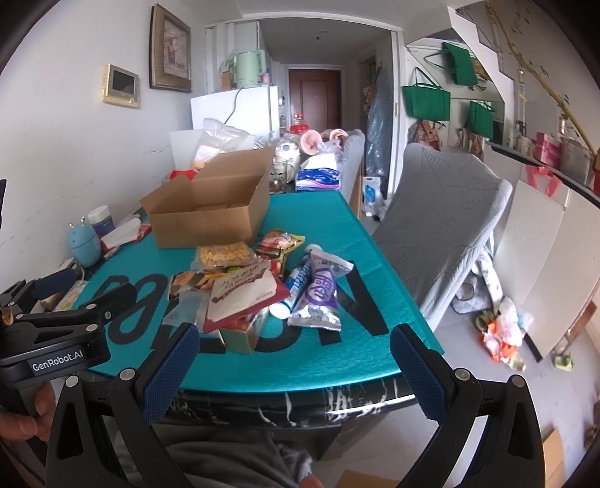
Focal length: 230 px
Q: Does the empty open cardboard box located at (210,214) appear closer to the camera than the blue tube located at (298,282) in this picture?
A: No
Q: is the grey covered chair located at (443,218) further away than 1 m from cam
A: No
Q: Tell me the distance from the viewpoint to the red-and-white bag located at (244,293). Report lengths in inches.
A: It's about 9.2 in away.
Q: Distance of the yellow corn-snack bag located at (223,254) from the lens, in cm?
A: The yellow corn-snack bag located at (223,254) sits about 34.0 cm away.
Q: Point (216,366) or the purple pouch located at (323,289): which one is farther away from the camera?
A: The purple pouch located at (323,289) is the more distant one.
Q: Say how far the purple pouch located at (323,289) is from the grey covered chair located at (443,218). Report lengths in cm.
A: It's about 39.1 cm.
